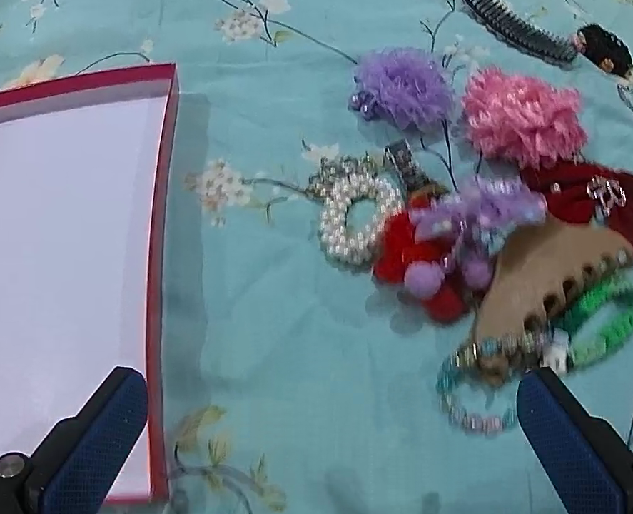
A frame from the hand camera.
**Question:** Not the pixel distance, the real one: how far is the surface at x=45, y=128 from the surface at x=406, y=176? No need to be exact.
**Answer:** roughly 28 cm

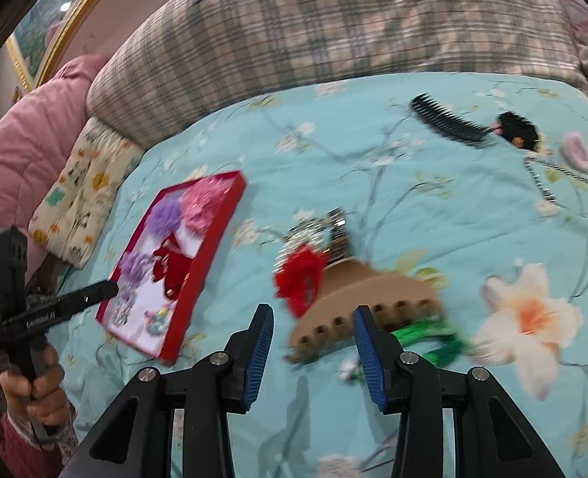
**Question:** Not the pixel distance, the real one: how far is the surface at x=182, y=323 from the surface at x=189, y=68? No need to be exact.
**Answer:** roughly 54 cm

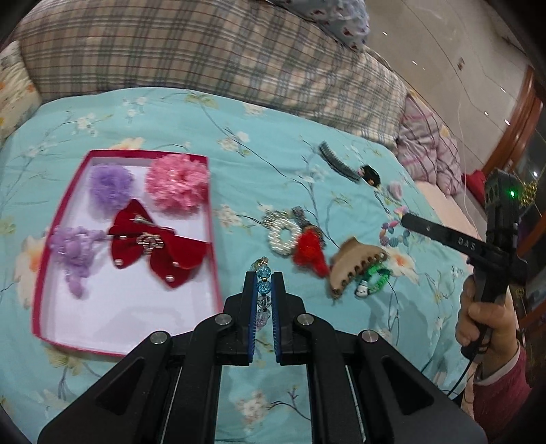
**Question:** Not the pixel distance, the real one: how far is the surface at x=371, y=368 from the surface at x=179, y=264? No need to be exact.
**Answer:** roughly 20 cm

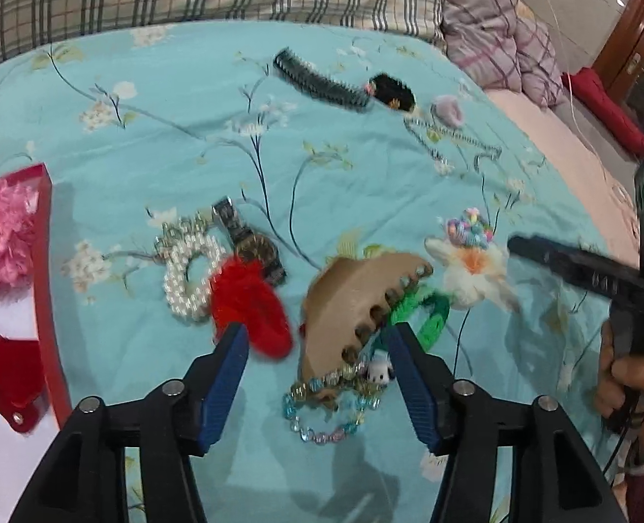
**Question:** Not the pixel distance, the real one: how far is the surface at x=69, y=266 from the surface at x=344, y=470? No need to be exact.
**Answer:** roughly 24 cm

